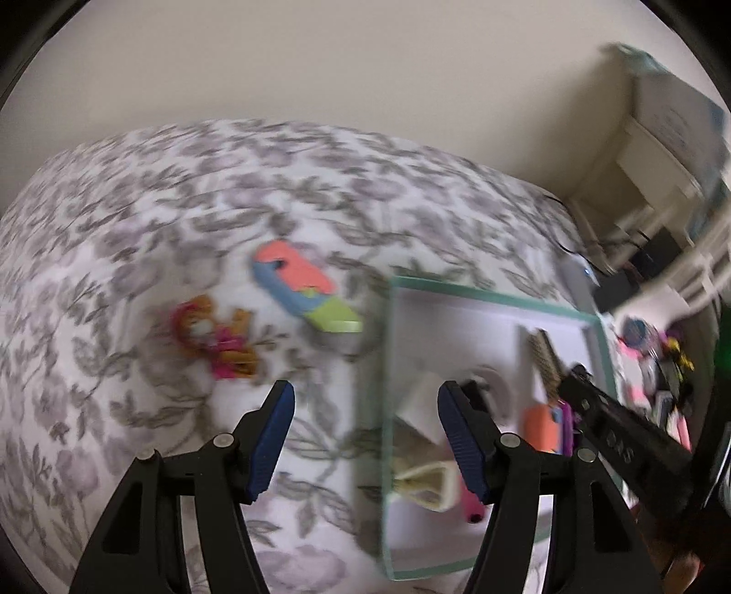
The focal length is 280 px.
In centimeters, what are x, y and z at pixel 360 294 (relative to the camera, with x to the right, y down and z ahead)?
(-0.3, -1.7, 24.9)

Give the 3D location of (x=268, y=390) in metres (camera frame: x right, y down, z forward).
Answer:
(-0.071, 0.057, 0.195)

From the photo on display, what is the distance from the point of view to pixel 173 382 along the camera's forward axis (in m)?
0.179

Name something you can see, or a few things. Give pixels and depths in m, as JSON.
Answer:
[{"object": "small orange-and-pink doll", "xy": [215, 341], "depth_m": 0.171}]

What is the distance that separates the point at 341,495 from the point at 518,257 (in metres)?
0.337

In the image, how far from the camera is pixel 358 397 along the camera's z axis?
208mm

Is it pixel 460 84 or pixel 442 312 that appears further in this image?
pixel 460 84

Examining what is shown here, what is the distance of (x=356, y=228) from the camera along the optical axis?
0.921 ft

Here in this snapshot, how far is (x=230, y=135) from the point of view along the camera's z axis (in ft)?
1.085

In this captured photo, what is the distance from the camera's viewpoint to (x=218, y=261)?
0.234m

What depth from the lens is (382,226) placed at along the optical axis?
291 millimetres

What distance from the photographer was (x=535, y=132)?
384 millimetres

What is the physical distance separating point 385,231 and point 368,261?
0.048 metres

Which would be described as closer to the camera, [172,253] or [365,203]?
[172,253]

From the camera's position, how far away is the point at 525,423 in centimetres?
21.7

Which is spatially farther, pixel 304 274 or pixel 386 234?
pixel 386 234

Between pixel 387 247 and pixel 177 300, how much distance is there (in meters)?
0.208

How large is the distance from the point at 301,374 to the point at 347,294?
81 millimetres
